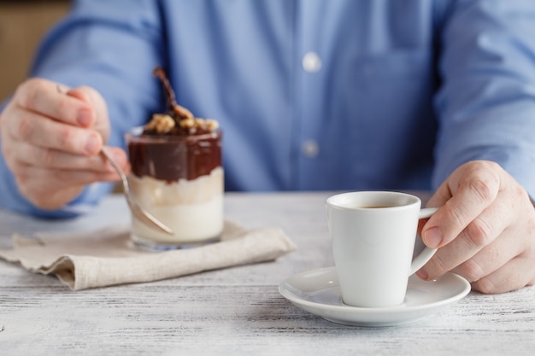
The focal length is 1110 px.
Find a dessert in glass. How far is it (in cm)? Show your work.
Location: (177, 176)
Opposite edges: (158, 67), (180, 246)
Size in pixels = √((180 − 158)² + (246 − 67)²) = 180 px
Actual size ≈ 13.9 cm
Depth = focal length × actual size ÷ size in pixels = 1110 × 13.9 ÷ 180 = 85.7 cm
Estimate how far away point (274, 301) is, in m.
0.75
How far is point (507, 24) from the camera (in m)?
1.09
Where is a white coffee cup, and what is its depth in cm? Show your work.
Location: (375, 245)
Opposite edges: (375, 306), (376, 191)
Size in pixels = √((376 − 375)² + (306 − 191)²) = 115 px
Actual size ≈ 7.3 cm
Depth = focal length × actual size ÷ size in pixels = 1110 × 7.3 ÷ 115 = 70.5 cm
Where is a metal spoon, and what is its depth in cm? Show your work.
Location: (134, 203)
Opposite edges: (101, 149), (169, 234)
Size in pixels = √((169 − 101)² + (234 − 149)²) = 109 px
Actual size ≈ 8.4 cm
Depth = focal length × actual size ÷ size in pixels = 1110 × 8.4 ÷ 109 = 85.5 cm
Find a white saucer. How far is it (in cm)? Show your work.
Location: (337, 312)
Opposite edges: (280, 293), (463, 296)
Size in pixels = √((463 − 280)² + (296 − 293)²) = 183 px
Actual size ≈ 11.8 cm
Depth = focal length × actual size ÷ size in pixels = 1110 × 11.8 ÷ 183 = 71.6 cm
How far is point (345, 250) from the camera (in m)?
0.70
